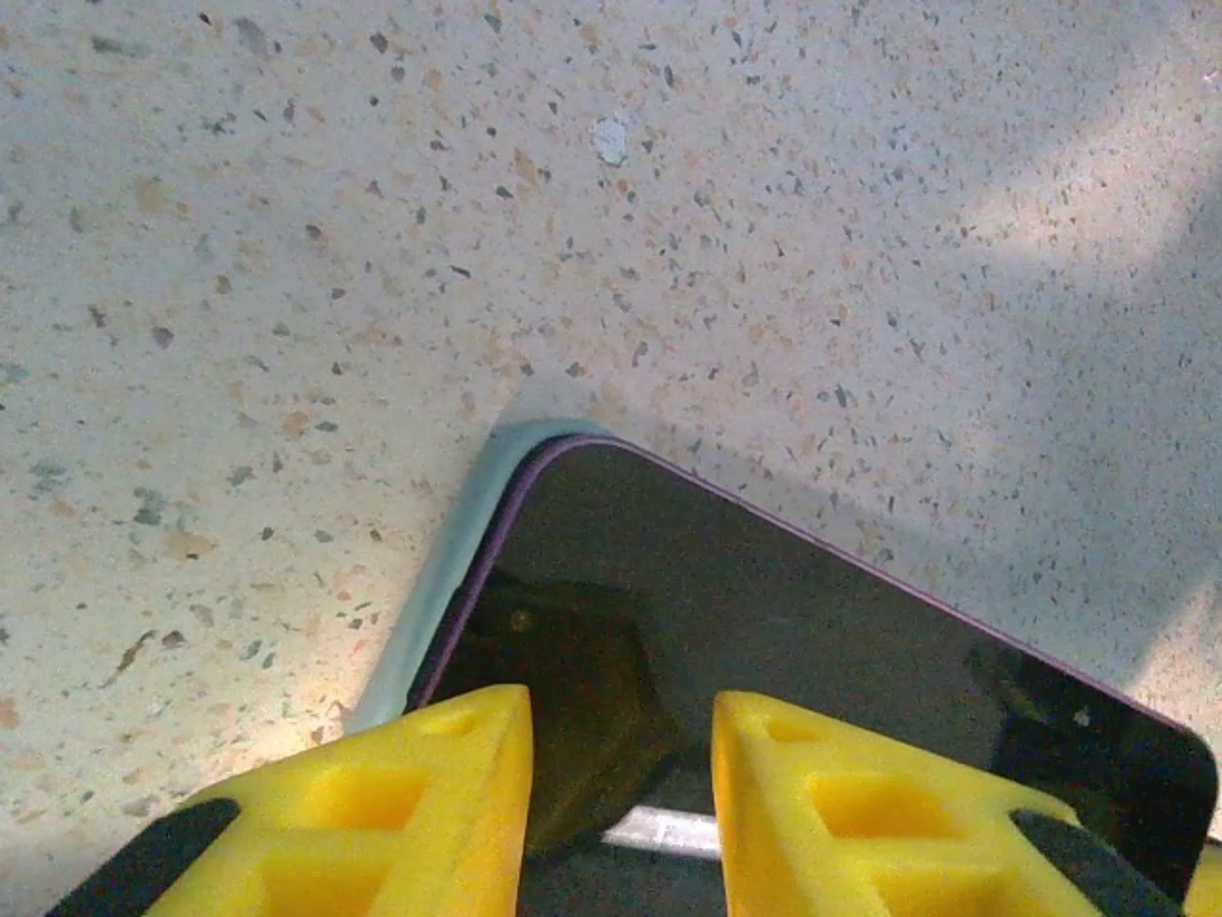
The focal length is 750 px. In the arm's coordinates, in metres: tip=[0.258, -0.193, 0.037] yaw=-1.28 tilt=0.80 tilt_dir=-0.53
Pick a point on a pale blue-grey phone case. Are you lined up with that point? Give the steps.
Pale blue-grey phone case: at (443, 564)
Where the gripper would land if lowered vertically: (543, 696)
Offset right in the image ≈ -0.012 m
Offset up in the image ≈ 0.018 m
Image right, in the arm's axes = (cos(yaw), sin(yaw)) = (cos(-1.28), sin(-1.28)) = (0.287, -0.958)
Image up, in the arm's axes = (-sin(yaw), cos(yaw)) = (0.958, 0.287)
Move = offset right × image right + offset up × image up = -0.012 × (0.287, -0.958) + 0.018 × (0.958, 0.287) = (0.014, 0.017) m
Target = tip + move = (0.258, -0.193) + (0.014, 0.017) = (0.272, -0.176) m
Length of the move = √(0.014² + 0.017²) = 0.022 m
Lined up (within 0.02 m)? 0.022 ≥ 0.02, so no
